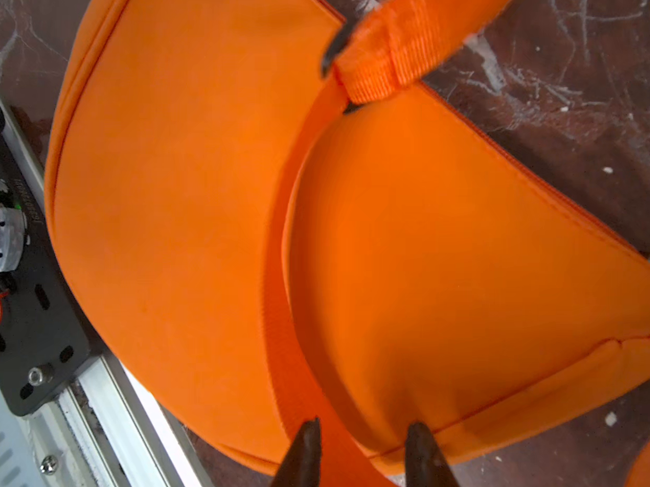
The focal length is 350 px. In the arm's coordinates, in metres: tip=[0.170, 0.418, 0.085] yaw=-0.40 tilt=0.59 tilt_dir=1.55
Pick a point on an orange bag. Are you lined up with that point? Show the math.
Orange bag: at (373, 291)
Spot straight below the gripper: (385, 391)
Offset right in the image: about -0.005 m
Offset up in the image: about 0.034 m
Image right, in the arm's axes = (cos(yaw), sin(yaw)) = (cos(-0.40), sin(-0.40)) = (0.921, -0.389)
Image up, in the arm's axes = (-sin(yaw), cos(yaw)) = (0.389, 0.921)
Move = offset right * image right + offset up * image up = -0.005 * (0.921, -0.389) + 0.034 * (0.389, 0.921) = (0.009, 0.033) m
New position = tip + move = (0.170, 0.418) + (0.009, 0.033) = (0.179, 0.451) m
Distance to move = sqrt(0.009^2 + 0.033^2) = 0.034 m
Lined up (within 0.02 m)? 0.034 >= 0.02, so no
